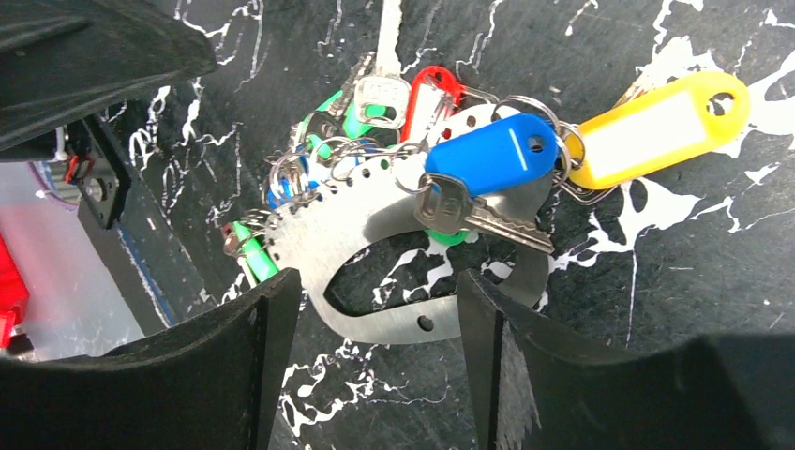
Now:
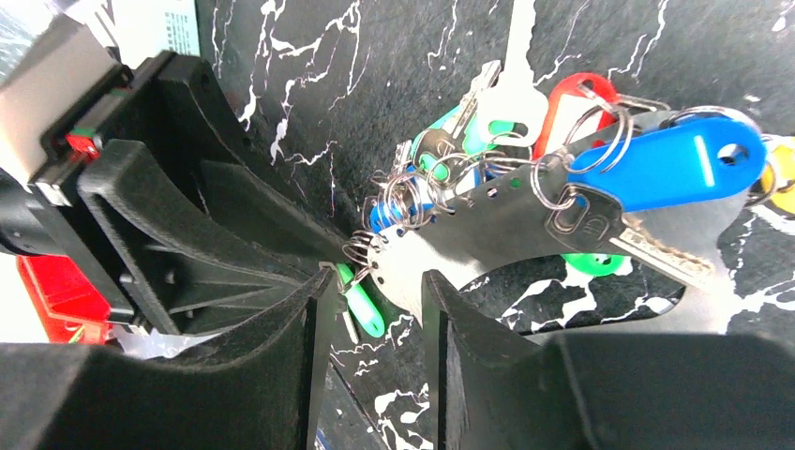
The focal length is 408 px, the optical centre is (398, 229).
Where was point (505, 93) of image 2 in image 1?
[377, 81]
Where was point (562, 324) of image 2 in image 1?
[427, 291]
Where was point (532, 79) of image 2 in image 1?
[399, 68]
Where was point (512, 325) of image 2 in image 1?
[388, 294]
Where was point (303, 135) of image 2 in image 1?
[212, 116]
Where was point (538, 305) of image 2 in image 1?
[408, 273]
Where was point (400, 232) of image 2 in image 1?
[292, 210]
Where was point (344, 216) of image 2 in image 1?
[248, 194]
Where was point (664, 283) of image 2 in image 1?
[501, 248]
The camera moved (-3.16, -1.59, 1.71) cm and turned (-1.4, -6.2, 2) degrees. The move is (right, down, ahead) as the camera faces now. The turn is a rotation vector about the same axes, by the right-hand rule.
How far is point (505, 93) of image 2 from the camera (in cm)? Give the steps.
In image 1: (377, 81)
Lens distortion: small
With the camera's turn undone = (377, 81) rotated by (1.4, 6.2, -2) degrees = (416, 70)
Shift in x = 416 - 505 = -89 px
Pixels from centre = 416 - 398 = 18 px
Depth = (focal length * move right - pixels from centre * move ahead) / shift = (408 * (-3.16) - 18 * 1.71) / (-89) = (-1289.28 - 30.78) / (-89) = -1320.06 / (-89) = 14.8 cm
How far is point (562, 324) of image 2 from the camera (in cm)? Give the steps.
In image 1: (427, 291)
Lens distortion: small
With the camera's turn undone = (427, 291) rotated by (1.4, 6.2, -2) degrees = (474, 280)
Shift in x = 474 - 562 = -88 px
Pixels from centre = 474 - 398 = 76 px
Depth = (focal length * move right - pixels from centre * move ahead) / shift = (408 * (-3.16) - 76 * 1.71) / (-88) = (-1289.28 - 129.96) / (-88) = -1419.24 / (-88) = 16.1 cm
